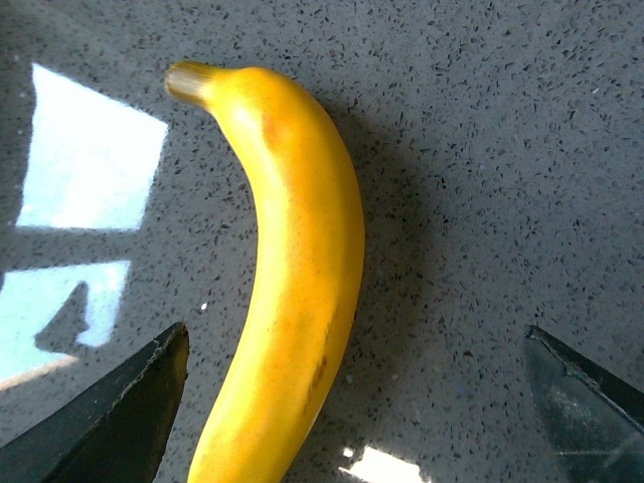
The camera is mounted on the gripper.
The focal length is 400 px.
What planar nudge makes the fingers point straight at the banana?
Left 0.8 in; up 1.3 in.
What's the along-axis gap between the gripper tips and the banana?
About 2.0 in.
